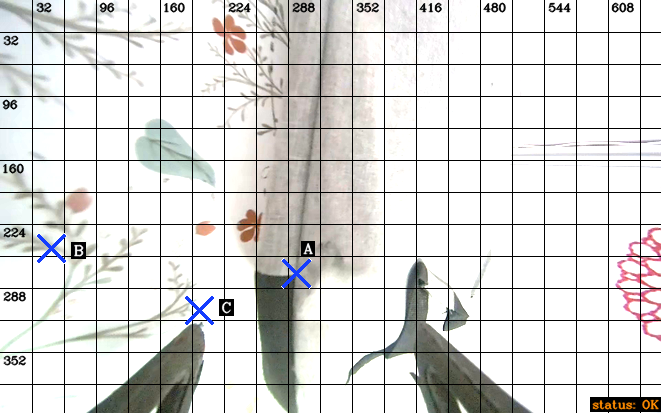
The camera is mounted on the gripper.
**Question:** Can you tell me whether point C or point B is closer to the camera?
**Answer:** point B

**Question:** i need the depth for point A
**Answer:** 8.6 cm

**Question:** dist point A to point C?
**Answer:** 5.5 cm

